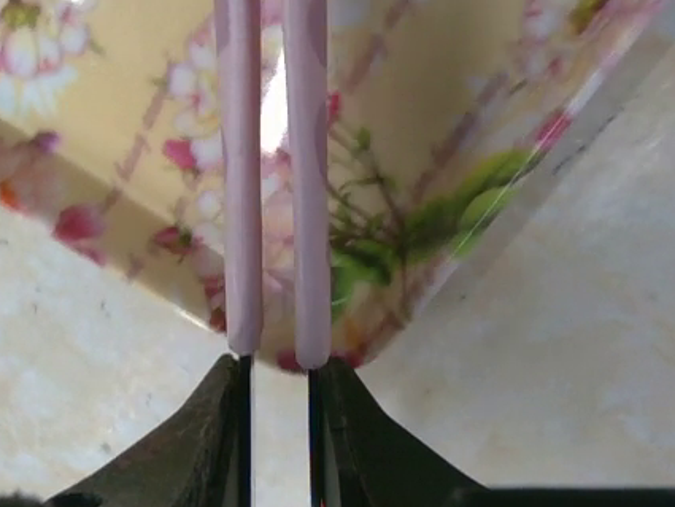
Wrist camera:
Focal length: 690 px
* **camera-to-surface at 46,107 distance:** 6 in.
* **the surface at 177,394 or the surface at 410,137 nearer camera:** The surface at 410,137.
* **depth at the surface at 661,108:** 5 in.
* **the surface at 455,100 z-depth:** 5 in.
